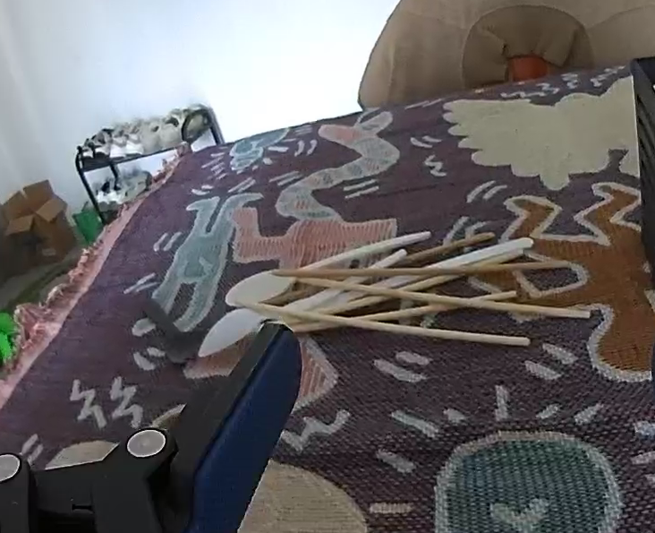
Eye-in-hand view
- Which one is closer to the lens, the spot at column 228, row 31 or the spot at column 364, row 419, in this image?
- Going with the spot at column 364, row 419.
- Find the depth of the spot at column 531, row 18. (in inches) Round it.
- It's 29in away.
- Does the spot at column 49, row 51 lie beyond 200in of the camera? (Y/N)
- N
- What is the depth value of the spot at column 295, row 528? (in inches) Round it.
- Its depth is about 9in.
